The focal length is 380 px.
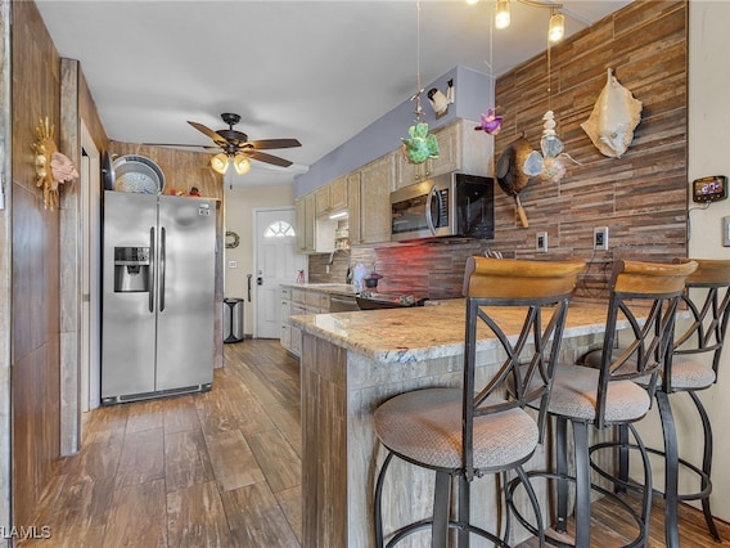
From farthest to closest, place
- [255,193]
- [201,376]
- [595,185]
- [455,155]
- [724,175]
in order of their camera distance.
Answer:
[255,193] → [201,376] → [455,155] → [595,185] → [724,175]

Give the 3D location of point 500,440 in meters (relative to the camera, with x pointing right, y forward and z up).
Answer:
(0.35, 0.97, -0.43)

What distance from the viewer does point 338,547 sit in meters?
1.23

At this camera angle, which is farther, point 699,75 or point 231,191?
point 231,191

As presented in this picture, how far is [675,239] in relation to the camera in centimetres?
176

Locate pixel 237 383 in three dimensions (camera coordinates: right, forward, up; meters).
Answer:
(-1.26, 3.77, -1.08)

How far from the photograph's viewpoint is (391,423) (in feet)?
3.49

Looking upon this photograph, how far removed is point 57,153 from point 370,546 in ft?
8.10

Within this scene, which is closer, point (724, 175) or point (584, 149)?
point (724, 175)

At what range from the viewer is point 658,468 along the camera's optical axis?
6.00 feet

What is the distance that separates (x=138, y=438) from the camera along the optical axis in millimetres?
2621

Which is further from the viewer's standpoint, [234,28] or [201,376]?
[201,376]

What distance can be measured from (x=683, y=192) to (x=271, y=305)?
5.33 metres

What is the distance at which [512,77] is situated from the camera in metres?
2.53

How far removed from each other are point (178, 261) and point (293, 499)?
94.1 inches

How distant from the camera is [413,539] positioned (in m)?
1.32

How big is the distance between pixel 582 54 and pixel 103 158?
392 cm

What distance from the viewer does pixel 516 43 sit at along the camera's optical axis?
2.26 metres

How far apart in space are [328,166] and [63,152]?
8.62ft

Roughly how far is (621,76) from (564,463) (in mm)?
1955

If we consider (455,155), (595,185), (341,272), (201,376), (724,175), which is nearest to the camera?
(724,175)

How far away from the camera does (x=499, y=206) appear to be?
8.61 feet

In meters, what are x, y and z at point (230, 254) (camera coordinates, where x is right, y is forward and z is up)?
(-2.18, 6.22, 0.33)
